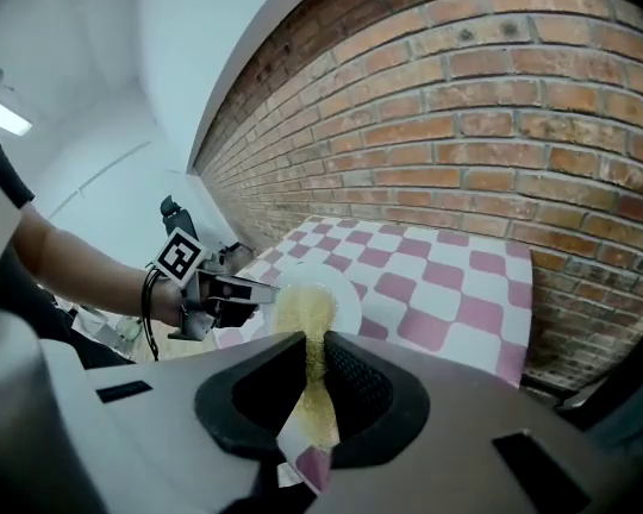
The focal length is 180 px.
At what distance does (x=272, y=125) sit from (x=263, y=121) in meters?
0.061

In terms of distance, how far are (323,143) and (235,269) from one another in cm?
224.5

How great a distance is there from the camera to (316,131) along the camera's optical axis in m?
0.511

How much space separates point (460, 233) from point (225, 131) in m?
1.292

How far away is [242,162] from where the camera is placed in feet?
3.254

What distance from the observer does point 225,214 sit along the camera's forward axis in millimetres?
2348

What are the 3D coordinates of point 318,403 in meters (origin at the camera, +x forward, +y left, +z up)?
(0.105, 0.001, -0.101)

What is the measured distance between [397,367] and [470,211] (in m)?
0.470

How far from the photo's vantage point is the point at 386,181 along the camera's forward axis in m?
0.475

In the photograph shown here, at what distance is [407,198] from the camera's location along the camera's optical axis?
46.3 centimetres

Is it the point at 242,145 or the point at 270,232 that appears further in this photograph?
the point at 270,232

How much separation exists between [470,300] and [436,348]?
119 mm

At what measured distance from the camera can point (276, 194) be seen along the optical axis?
953 mm

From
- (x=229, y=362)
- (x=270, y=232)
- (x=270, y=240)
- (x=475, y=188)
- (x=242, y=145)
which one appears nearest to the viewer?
(x=229, y=362)

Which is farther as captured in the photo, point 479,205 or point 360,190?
point 360,190

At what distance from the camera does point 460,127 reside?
263 millimetres

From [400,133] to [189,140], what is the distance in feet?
4.915

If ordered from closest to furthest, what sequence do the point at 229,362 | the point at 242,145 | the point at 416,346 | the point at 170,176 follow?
the point at 229,362 < the point at 416,346 < the point at 242,145 < the point at 170,176

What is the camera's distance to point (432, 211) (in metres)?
0.435

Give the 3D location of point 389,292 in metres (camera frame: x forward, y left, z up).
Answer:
(0.375, -0.148, -0.077)

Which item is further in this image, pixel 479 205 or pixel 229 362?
pixel 479 205

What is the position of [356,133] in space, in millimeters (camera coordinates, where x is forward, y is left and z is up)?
(432, -101, 342)

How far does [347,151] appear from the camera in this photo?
493mm
